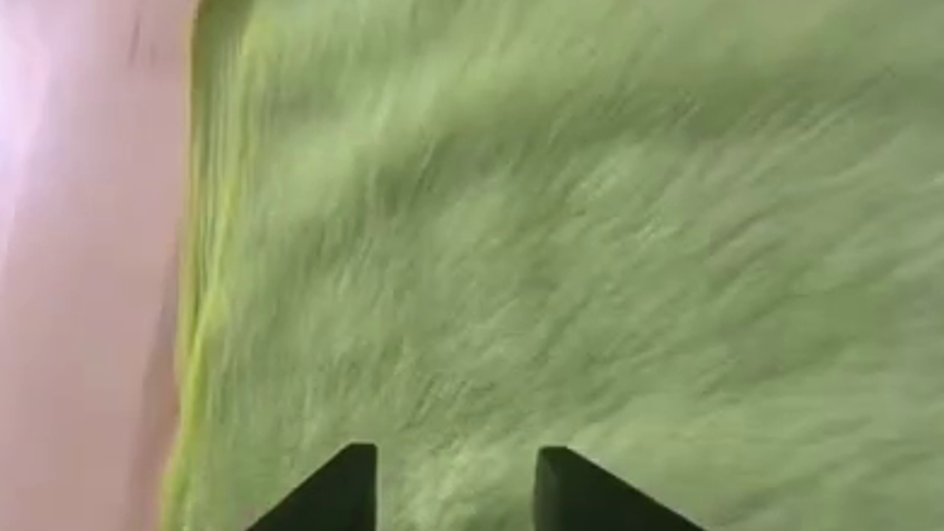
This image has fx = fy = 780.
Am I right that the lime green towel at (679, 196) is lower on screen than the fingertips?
No.
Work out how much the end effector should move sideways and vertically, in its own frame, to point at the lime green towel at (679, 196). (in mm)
Right: 40 mm, then up: 33 mm.
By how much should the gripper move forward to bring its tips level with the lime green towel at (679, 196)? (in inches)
1.7 in.
